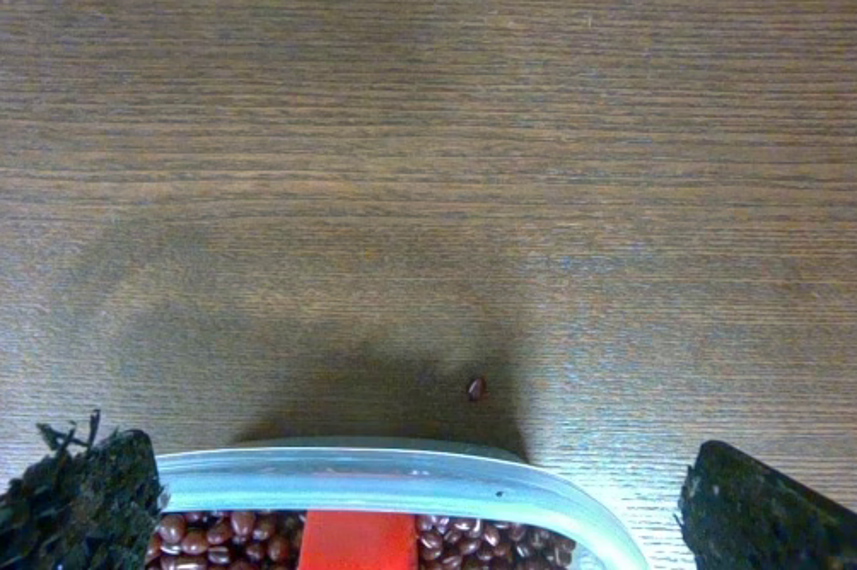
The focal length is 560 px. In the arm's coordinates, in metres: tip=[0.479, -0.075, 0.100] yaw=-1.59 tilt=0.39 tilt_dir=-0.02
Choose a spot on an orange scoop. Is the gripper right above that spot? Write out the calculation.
Orange scoop: pixel (355, 541)
Going straight down, the gripper lands at: (429, 346)
Offset right in the picture ~ -0.018 m
Offset up in the picture ~ -0.042 m
Picture right, in the arm's axes = (cos(yaw), sin(yaw)) = (cos(-1.59), sin(-1.59)) = (-0.019, -1.000)
Picture up, in the arm's axes = (-sin(yaw), cos(yaw)) = (1.000, -0.019)
Move = offset right * picture right + offset up * picture up = -0.018 * (-0.019, -1.000) + (-0.042) * (1.000, -0.019) = (-0.042, 0.019) m
Goal = tip + move = (0.479, -0.075) + (-0.042, 0.019) = (0.437, -0.056) m
Length of the move = sqrt((-0.042)**2 + 0.019**2) = 0.046 m
Lined up (within 0.02 m)? 0.046 >= 0.02, so no
